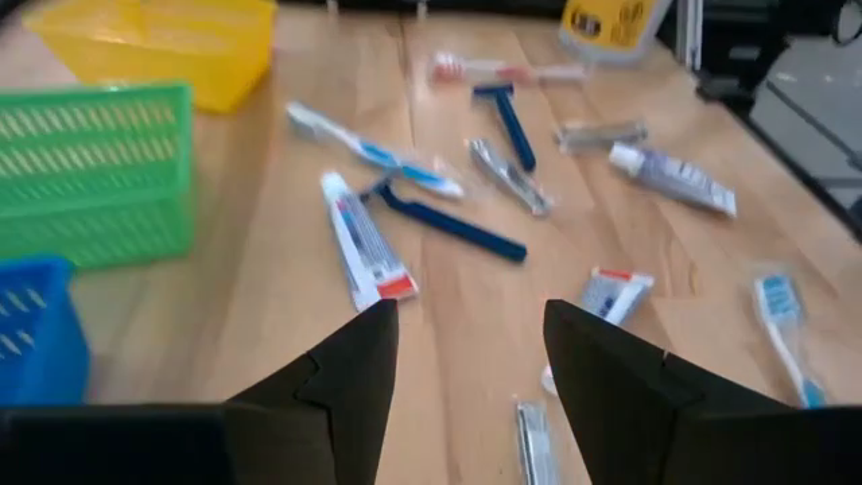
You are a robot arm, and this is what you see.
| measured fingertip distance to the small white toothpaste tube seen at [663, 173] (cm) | 28.9 |
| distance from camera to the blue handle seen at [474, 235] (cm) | 28.3 |
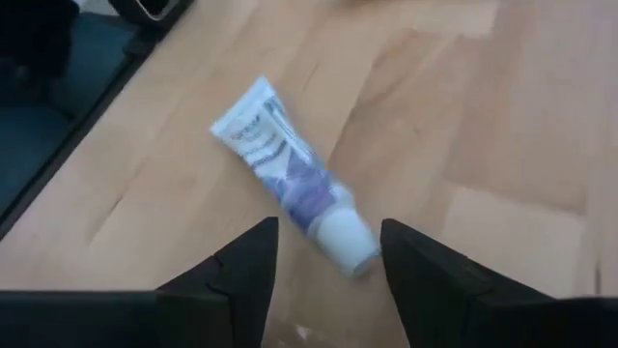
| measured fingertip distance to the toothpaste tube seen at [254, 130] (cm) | 5.8 |
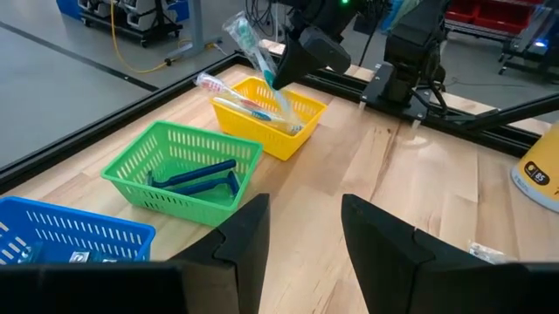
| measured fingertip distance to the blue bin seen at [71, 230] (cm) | 27.3 |
